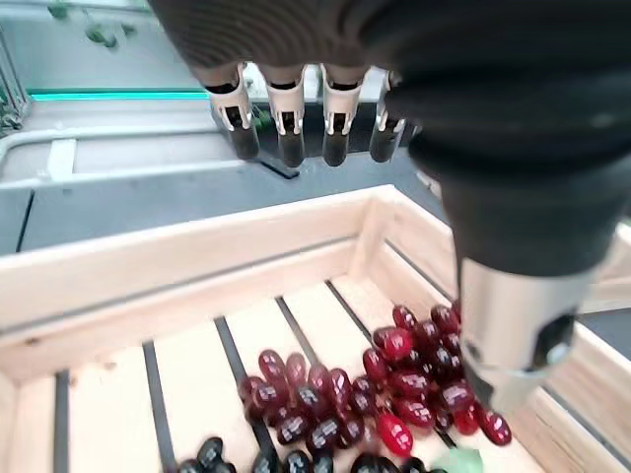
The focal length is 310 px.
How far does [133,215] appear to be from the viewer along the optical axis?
47.8cm

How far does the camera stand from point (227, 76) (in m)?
0.105

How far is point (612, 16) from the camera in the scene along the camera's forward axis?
0.039 metres

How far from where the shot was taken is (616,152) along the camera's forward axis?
0.049 m

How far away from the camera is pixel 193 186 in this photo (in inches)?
22.43

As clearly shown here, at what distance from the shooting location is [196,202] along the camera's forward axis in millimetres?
526

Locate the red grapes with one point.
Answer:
(394, 385)

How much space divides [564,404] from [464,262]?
0.233m

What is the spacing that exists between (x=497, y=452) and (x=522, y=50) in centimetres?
30.1

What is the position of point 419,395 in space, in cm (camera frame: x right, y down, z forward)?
(7.8, 11.4, 24.7)

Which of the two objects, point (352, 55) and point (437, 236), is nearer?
point (352, 55)

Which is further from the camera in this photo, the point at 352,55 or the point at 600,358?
the point at 600,358

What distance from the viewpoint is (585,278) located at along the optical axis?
2.47 inches

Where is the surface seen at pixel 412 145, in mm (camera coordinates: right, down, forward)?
(20, -24, 68)

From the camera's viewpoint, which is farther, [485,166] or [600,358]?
[600,358]

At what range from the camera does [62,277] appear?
213 mm

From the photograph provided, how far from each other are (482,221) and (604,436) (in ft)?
0.820

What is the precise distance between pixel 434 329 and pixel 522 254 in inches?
8.69
